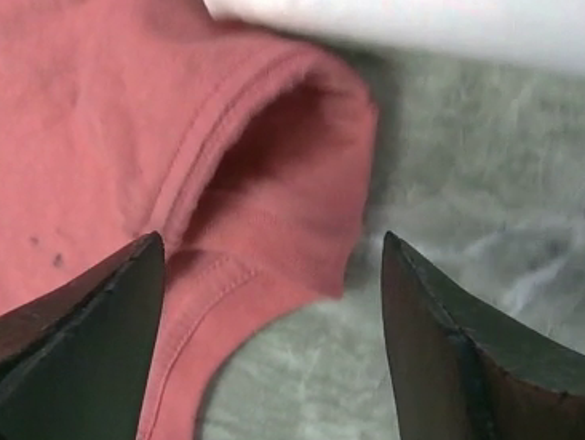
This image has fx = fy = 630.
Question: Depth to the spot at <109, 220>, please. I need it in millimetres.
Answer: 211 mm

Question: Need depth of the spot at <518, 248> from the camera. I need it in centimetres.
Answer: 16.4 cm

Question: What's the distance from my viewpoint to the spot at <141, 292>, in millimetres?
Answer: 128 mm

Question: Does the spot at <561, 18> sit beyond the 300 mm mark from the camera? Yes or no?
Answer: no

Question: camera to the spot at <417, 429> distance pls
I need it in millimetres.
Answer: 106 mm

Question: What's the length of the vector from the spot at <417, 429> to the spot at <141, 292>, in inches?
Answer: 2.3 in

